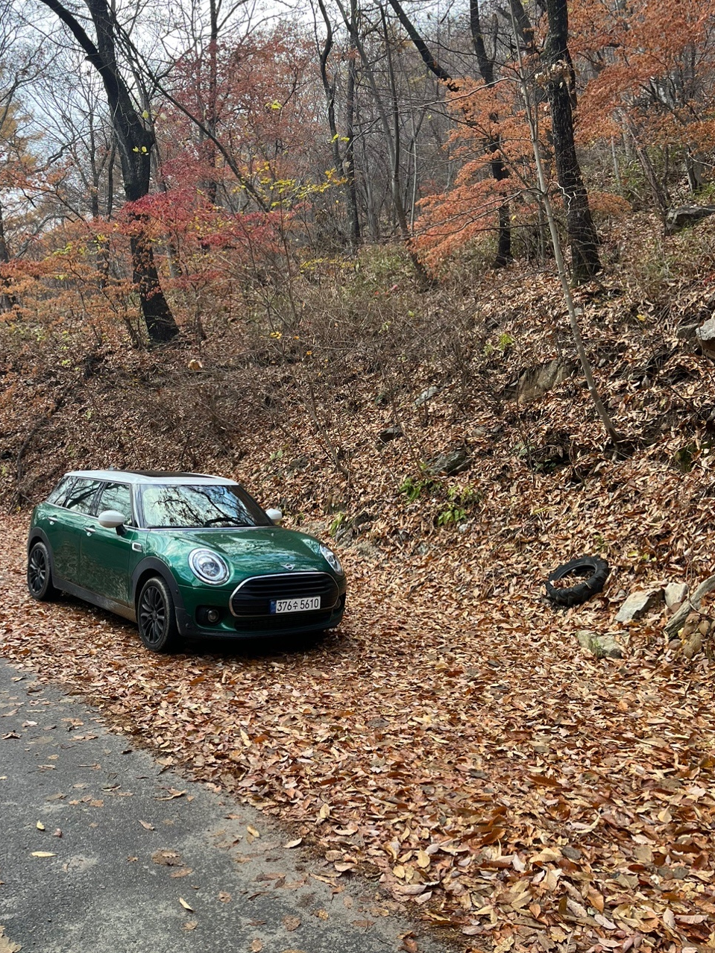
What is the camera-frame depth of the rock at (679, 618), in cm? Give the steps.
Edge pixels: (690, 601), (666, 636)
True size across the view ~ 34.9 cm
Size in the image = sqrt((690 - 666)**2 + (636 - 601)**2) = 42 px
Focal length ~ 750 px
Distance = focal length * true size / size in the image = 750 * 34.9 / 42 = 623.2 cm
